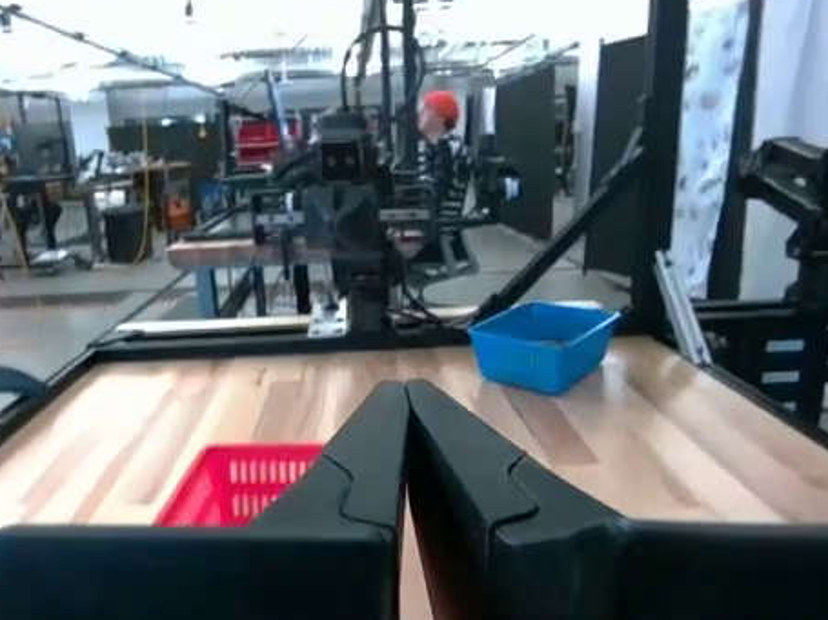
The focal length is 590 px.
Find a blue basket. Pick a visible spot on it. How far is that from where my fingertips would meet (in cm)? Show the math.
Where the fingertips would meet: at (409, 409), depth ≈ 11.0 cm
Blue basket: at (523, 346), depth ≈ 60.1 cm
Ahead = object depth − fingertip depth = 60.1 − 11.0 = 49.1 cm
Right of the fingertips ≈ 16.1 cm
Down from the fingertips ≈ 2.1 cm
Straight-line distance = √(ahead² + right² + down²) = √(49.1² + 16.1² + 2.1²) = 51.7 cm
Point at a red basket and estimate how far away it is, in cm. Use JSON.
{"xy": [239, 475], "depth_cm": 41.4}
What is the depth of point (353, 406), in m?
0.61
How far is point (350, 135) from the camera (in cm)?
58.8
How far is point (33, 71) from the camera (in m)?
4.46
